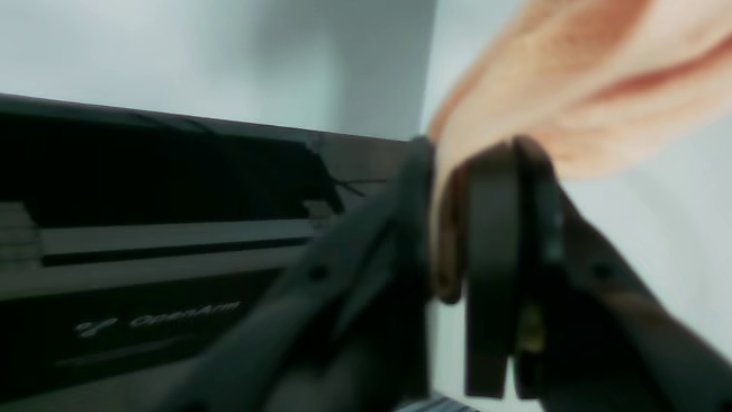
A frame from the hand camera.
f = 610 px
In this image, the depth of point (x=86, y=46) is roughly 1.5 ft.
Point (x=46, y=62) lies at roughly 1.5 ft from the camera.
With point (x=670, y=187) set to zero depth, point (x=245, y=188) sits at 3.3 ft.
